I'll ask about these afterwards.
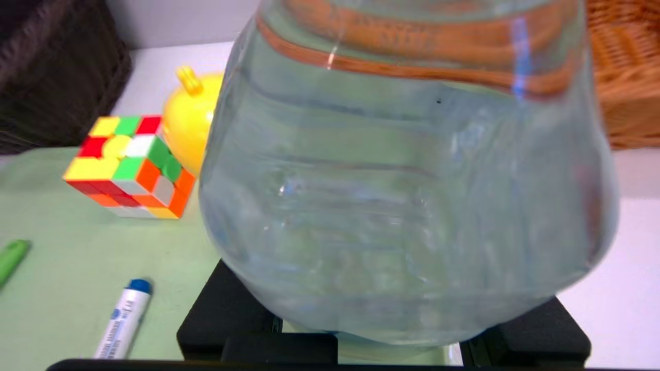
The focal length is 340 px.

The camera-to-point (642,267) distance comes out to 19.9 centimeters.
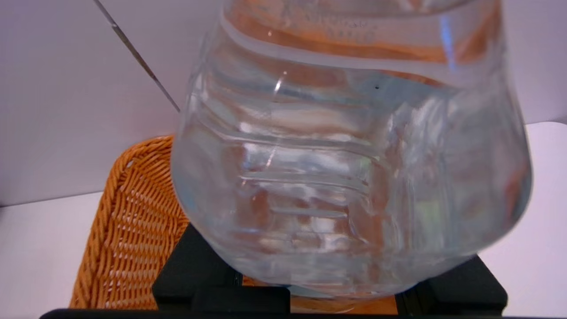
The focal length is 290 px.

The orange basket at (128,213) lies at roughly 27.9 centimeters from the camera.
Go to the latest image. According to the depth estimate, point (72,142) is 31.3 centimeters from the camera.
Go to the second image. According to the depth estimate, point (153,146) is 30.0 centimeters from the camera.
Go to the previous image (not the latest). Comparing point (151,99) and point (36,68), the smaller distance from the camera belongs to point (36,68).
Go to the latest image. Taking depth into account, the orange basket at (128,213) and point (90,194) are 17.0 centimeters apart.
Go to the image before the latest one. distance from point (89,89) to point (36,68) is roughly 5.4 centimeters
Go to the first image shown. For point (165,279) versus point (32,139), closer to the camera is point (165,279).
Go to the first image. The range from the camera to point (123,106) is 36.6 centimeters.
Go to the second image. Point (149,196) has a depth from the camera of 30.4 centimeters.
